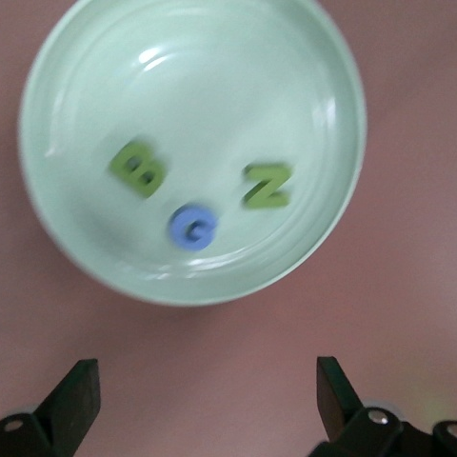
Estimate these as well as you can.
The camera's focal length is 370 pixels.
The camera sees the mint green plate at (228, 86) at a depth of 0.221 metres.
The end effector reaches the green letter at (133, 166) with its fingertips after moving 0.049 metres to the left, 0.091 metres up and 0.072 metres forward.
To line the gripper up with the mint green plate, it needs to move 0.009 metres to the right.
